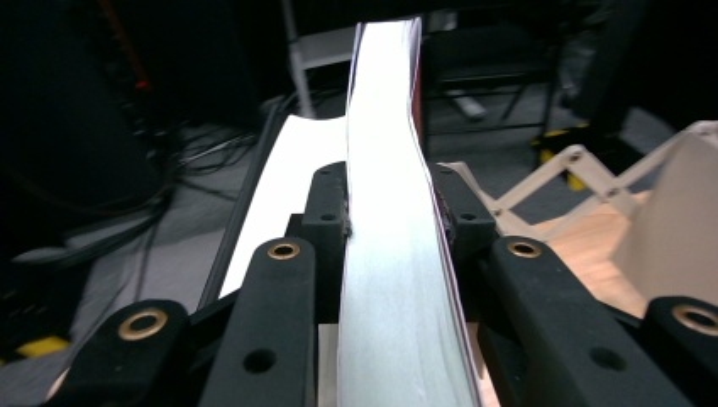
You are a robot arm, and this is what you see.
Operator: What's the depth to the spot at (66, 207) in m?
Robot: 1.2
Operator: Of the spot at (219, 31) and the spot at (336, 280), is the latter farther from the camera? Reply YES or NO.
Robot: NO.
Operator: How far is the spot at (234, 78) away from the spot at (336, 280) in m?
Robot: 1.5
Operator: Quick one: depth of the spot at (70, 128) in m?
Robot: 1.1
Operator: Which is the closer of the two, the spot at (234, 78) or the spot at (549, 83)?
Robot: spot at (549, 83)
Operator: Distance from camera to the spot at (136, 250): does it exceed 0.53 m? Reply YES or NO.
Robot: YES.
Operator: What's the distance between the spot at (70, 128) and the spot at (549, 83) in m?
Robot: 1.5
